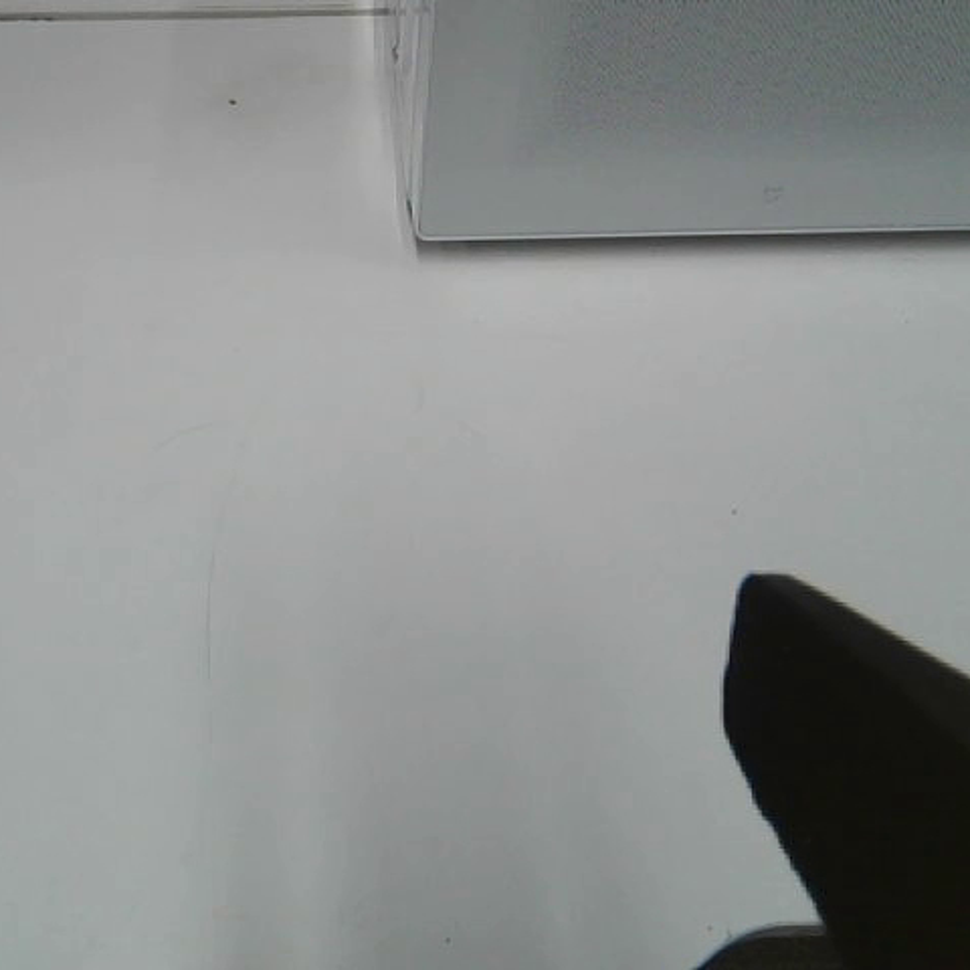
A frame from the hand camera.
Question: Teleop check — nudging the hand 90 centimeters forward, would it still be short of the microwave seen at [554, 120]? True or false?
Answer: false

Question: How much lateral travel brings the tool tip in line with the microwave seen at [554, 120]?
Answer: That's 10.5 centimeters right.

